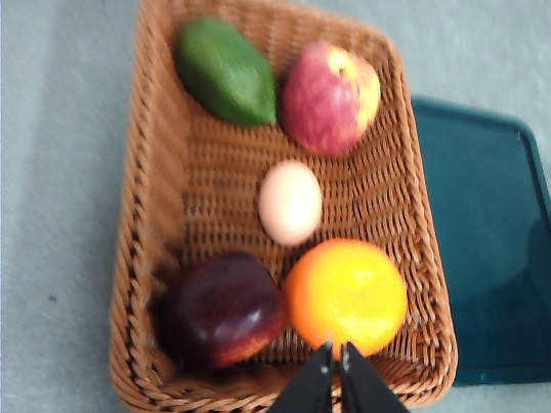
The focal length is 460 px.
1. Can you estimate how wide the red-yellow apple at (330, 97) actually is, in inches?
2.7in.
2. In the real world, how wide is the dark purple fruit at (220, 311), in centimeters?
6.8cm.
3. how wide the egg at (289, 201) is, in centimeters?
4.3cm.
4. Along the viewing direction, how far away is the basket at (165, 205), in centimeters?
28.2cm.
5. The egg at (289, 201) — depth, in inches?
12.1in.
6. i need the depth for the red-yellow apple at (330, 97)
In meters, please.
0.317m.
